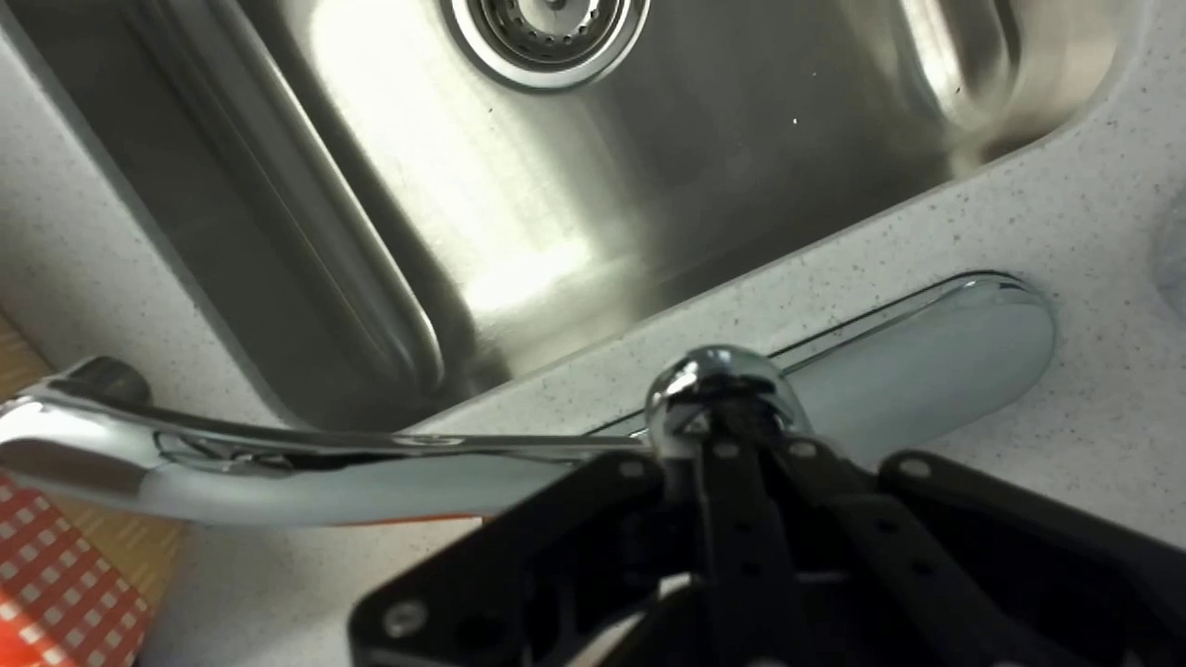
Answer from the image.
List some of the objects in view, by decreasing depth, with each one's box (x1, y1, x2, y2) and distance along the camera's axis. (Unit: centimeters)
- stainless steel sink: [13, 0, 1126, 429], 42.1 cm
- metal sink strainer: [448, 0, 649, 90], 40.3 cm
- red checkered box: [0, 478, 149, 667], 23.7 cm

